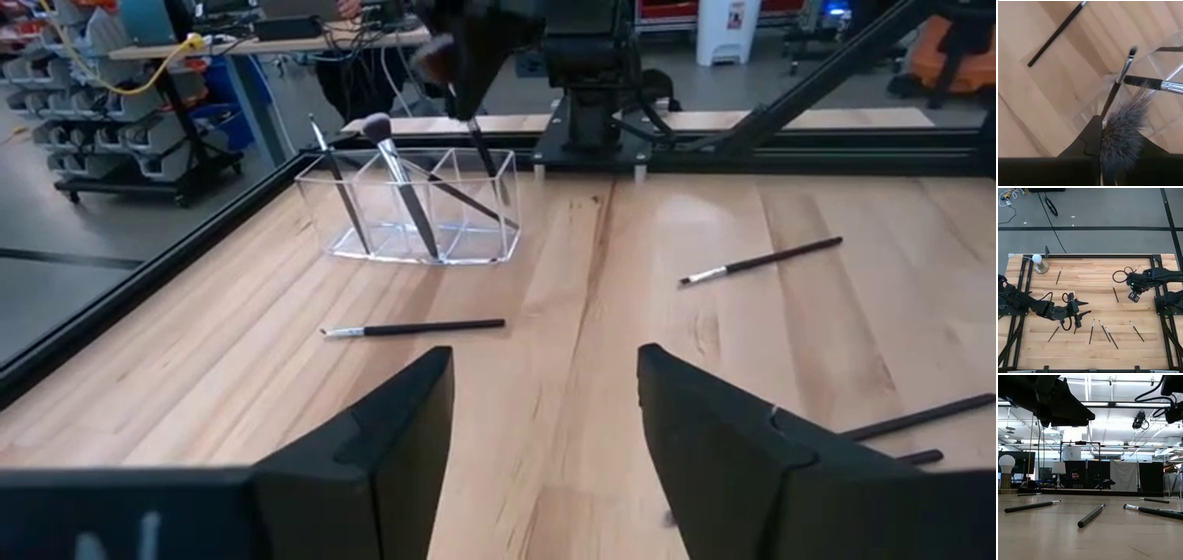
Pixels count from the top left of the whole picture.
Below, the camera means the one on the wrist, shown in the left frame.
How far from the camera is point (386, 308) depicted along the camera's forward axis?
0.40 metres

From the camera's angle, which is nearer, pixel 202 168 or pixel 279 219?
pixel 279 219

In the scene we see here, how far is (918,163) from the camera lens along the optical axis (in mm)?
464

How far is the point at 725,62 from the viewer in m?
3.46

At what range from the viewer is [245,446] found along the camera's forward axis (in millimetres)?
308

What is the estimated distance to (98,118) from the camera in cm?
245.4

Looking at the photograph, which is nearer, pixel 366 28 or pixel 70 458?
pixel 70 458

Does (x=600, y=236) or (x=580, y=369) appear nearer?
(x=580, y=369)

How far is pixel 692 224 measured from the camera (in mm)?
448

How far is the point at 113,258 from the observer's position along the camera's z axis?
231.7 cm

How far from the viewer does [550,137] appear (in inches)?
22.74

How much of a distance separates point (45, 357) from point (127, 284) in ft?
0.28

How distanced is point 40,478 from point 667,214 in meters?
0.48

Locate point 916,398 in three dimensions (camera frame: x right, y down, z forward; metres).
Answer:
(0.232, 0.064, 0.279)

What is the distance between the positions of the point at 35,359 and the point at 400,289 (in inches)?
10.89

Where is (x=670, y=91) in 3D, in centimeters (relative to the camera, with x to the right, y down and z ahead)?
(22.2, -25.7, 66.5)

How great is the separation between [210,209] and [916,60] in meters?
3.77
